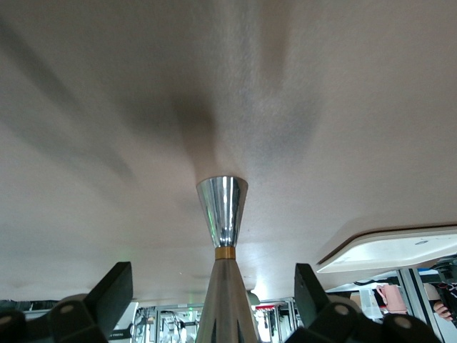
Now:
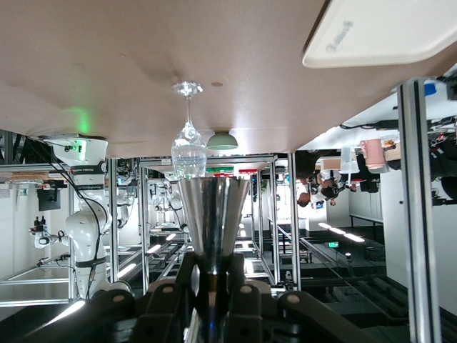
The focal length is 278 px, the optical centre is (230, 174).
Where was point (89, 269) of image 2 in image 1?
out of view
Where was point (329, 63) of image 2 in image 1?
[337, 269]
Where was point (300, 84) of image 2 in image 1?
[315, 273]
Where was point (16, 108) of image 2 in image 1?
[76, 292]
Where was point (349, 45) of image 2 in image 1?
[350, 261]
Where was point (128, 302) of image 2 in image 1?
on the gripper
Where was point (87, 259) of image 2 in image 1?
out of view
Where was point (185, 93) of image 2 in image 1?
hidden
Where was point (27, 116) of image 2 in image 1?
hidden
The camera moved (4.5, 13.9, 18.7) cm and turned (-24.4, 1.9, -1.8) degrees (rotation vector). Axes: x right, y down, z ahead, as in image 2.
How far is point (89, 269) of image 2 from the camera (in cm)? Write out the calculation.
Same point in image 1: out of view, so can't triangulate
Estimated depth ≈ 106.3 cm
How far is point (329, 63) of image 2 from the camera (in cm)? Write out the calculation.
Same point in image 1: (337, 269)
Lens distortion: small
With the camera's turn undone = (337, 269) rotated by (24.4, -1.9, 1.8) degrees = (320, 150)
Parallax in y = 150 - 63 = 87 px
Pixels from centre = 150 - 174 = -24 px
Depth = (focal length × move down - pixels from centre × move ahead) / parallax = (278 × 13.9 - (-24) × 18.7) / 87 = (3864.2 - (-448.8)) / 87 = 4313 / 87 = 49.6 cm
